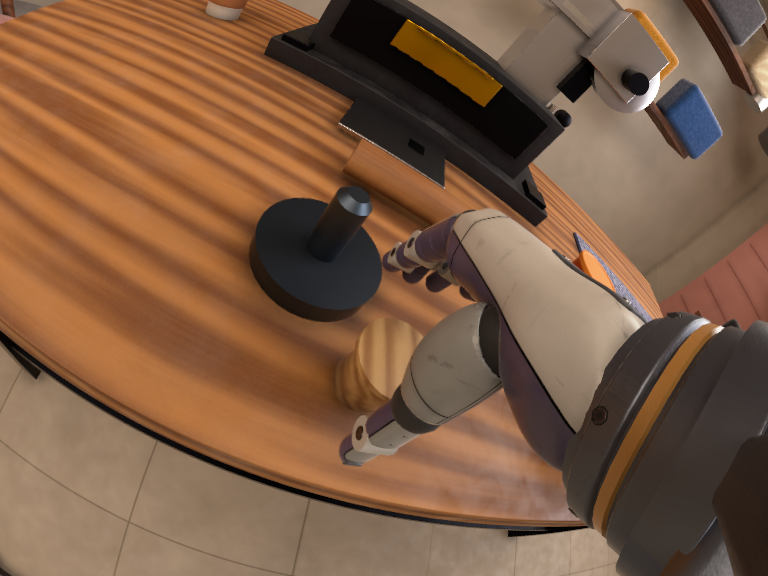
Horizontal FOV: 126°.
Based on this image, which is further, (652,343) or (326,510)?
(326,510)

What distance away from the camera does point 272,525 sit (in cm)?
74.8

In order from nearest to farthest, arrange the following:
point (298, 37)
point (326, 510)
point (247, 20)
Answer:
point (298, 37) < point (247, 20) < point (326, 510)

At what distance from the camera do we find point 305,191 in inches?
12.83

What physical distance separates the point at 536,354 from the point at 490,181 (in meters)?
0.557

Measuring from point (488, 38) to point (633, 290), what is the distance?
1790mm

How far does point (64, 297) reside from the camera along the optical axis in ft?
0.506

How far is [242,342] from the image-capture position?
214 millimetres

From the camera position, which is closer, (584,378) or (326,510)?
(584,378)

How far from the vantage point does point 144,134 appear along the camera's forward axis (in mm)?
251

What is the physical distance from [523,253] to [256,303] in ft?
0.627

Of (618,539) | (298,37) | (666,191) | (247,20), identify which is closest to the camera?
(618,539)

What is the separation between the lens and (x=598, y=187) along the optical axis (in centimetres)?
234.6

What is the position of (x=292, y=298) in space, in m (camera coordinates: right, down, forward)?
(-0.063, 0.007, 0.234)

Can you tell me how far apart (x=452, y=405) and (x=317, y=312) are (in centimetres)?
15.7

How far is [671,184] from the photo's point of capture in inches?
83.72

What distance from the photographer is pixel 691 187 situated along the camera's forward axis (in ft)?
6.818

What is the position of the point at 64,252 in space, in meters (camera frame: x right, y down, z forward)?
(-0.218, -0.024, 0.165)

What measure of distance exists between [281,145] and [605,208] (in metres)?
2.942

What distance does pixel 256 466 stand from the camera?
17.9 cm

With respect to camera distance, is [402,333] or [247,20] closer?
[402,333]

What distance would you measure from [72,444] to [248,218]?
2.822 feet

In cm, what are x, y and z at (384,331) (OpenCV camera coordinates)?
(0.0, 2.6, 21.1)
